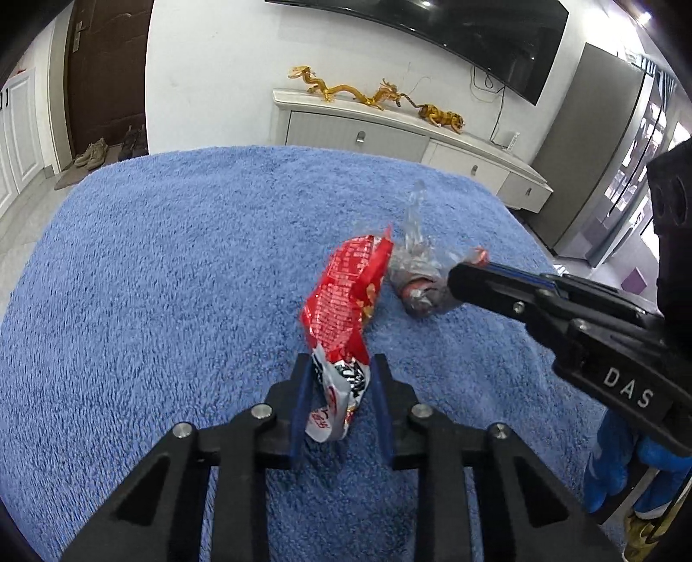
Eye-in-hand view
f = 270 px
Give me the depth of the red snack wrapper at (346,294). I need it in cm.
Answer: 13.2 cm.
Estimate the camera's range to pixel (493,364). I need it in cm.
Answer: Close to 15.3 cm.
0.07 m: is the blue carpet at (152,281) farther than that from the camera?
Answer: yes
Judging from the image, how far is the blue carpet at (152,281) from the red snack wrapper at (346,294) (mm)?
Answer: About 119 mm.
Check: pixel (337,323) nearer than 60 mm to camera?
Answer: no
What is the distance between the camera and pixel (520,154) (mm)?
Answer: Roughly 1420 mm from the viewpoint.
